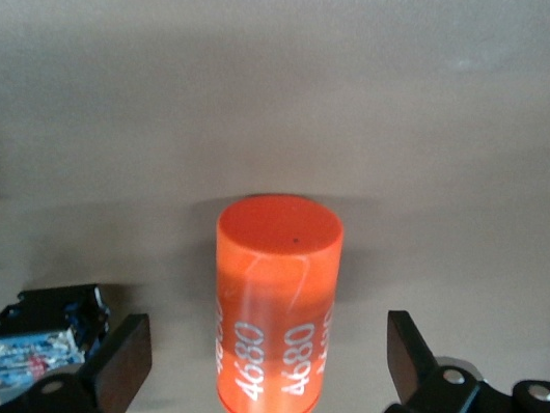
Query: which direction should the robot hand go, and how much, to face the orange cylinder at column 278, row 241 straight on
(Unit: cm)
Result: 0.4 centimeters right and 4.0 centimeters up.
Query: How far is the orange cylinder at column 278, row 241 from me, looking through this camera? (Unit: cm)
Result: 13.5 centimeters.
